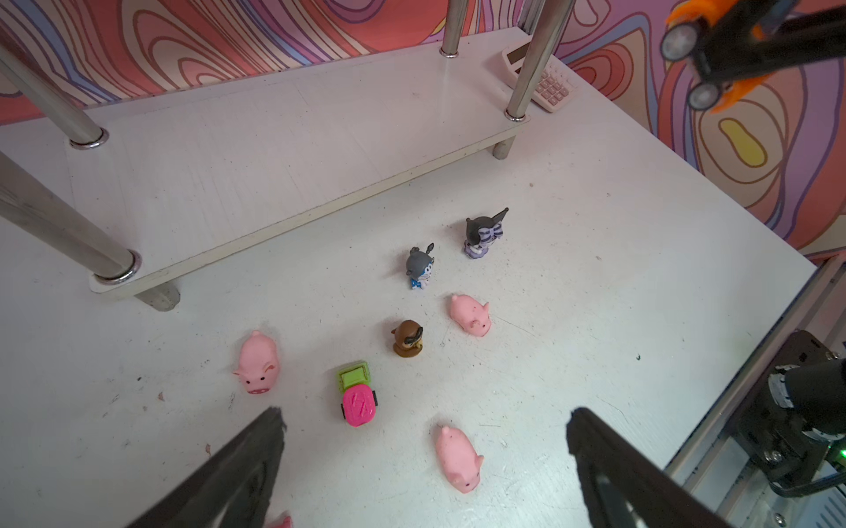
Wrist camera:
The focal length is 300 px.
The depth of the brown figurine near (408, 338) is 26.5 centimeters.
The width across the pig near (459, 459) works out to 3.1 centimeters.
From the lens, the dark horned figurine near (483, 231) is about 31.9 centimeters away.
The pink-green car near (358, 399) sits 24.6 centimeters from the camera.
